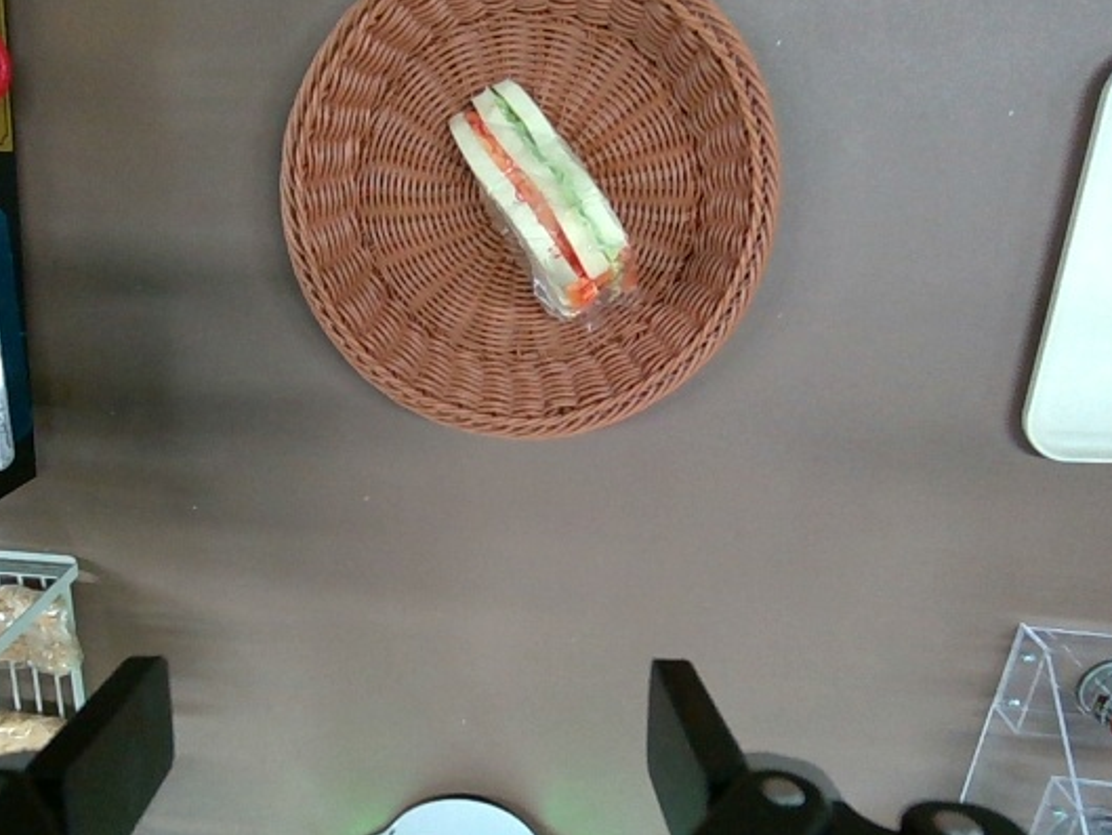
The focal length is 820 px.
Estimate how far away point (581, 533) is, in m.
0.609
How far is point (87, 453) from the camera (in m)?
0.616
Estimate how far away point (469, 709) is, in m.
0.671
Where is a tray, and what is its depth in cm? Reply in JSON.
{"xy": [1092, 274], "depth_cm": 51.4}
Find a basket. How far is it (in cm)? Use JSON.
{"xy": [387, 274], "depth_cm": 54.4}
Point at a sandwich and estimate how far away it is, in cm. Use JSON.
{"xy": [543, 202], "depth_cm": 44.0}
